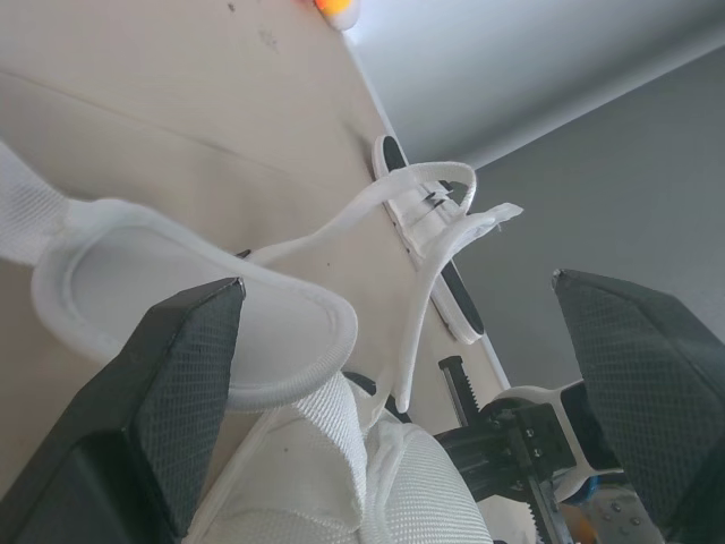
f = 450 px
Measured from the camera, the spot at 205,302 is 0.08 m away.
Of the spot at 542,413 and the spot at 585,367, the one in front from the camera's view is the spot at 585,367.
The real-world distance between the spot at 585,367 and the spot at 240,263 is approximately 0.10 m.
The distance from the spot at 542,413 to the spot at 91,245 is 0.23 m.
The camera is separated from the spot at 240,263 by 0.14 m.
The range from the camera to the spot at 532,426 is 0.24 m.
